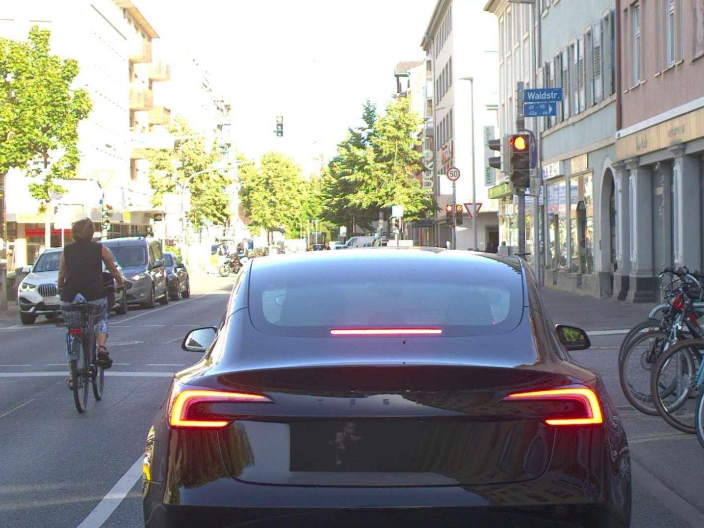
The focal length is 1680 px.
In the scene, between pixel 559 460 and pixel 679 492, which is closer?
pixel 559 460

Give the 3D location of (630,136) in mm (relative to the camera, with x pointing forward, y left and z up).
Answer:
(39406, -6554, 2989)

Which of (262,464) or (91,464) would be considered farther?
(91,464)

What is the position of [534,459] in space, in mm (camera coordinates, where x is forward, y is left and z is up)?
(5764, -626, -667)

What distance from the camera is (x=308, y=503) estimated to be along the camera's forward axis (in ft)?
18.6

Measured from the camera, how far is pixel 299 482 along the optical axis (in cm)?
570

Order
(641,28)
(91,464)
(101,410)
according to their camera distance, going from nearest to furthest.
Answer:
(91,464)
(101,410)
(641,28)

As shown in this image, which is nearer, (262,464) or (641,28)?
(262,464)

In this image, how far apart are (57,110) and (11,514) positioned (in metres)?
36.5

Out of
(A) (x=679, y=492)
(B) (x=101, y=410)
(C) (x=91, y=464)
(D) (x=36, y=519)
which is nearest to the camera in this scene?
(D) (x=36, y=519)

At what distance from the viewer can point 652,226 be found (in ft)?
122

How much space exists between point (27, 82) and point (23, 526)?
1465 inches

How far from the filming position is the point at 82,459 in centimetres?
1181

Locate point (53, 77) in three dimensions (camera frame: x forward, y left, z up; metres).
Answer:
(44.85, 7.94, 4.92)

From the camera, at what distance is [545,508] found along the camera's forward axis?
5.71 metres

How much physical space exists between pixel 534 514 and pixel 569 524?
0.13 m

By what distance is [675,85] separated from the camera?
113 ft

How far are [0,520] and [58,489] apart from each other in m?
1.06

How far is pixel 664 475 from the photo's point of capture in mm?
10770

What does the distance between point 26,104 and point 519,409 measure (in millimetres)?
39948

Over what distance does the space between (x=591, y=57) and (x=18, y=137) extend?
18677 millimetres

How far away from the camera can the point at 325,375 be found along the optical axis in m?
5.86

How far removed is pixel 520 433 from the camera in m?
5.70
